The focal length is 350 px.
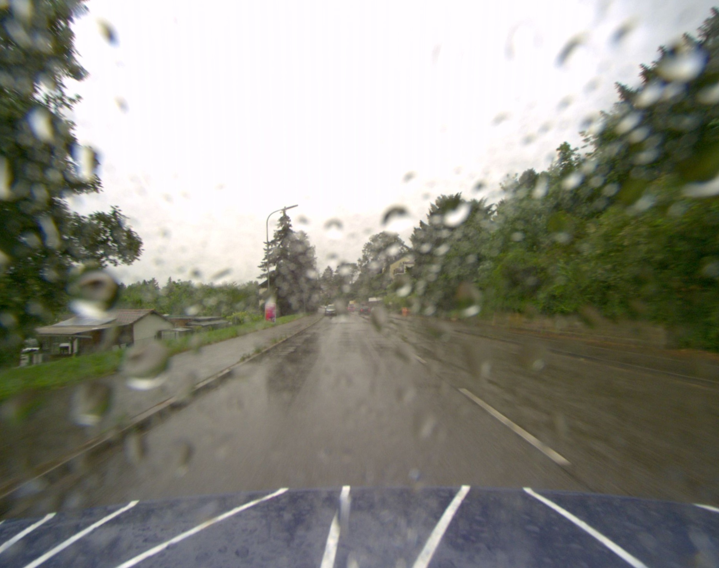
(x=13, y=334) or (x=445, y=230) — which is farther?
(x=445, y=230)

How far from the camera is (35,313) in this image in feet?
35.2

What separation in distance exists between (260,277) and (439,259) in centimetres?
2410

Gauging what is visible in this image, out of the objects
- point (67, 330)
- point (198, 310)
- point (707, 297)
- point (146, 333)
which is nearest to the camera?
point (707, 297)

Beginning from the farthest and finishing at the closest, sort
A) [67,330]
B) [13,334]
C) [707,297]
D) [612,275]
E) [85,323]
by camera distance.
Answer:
[85,323], [67,330], [612,275], [707,297], [13,334]

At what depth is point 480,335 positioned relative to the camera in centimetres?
1750

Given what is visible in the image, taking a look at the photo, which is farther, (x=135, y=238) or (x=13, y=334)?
(x=135, y=238)

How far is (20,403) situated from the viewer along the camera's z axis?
5.22 meters

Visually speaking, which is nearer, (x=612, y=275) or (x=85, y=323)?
(x=612, y=275)

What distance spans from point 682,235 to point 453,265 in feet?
86.2

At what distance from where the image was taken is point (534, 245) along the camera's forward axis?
22.1 metres

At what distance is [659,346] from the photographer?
1080cm

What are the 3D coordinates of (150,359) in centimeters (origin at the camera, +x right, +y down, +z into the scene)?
(-551, 199, 894)

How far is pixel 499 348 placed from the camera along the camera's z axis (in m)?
13.1

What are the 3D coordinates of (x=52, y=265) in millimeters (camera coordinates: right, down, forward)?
(-8874, -516, 9922)

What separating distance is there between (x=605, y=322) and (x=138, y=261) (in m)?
17.2

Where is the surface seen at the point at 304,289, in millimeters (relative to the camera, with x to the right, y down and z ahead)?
(-7767, 948, 49272)

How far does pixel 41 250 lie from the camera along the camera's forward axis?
359 inches

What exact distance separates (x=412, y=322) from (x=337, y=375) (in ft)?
80.9

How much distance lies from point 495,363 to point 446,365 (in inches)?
52.2

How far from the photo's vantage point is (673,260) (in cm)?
1025

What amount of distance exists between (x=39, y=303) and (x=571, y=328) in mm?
19472

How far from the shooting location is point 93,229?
39.6 ft
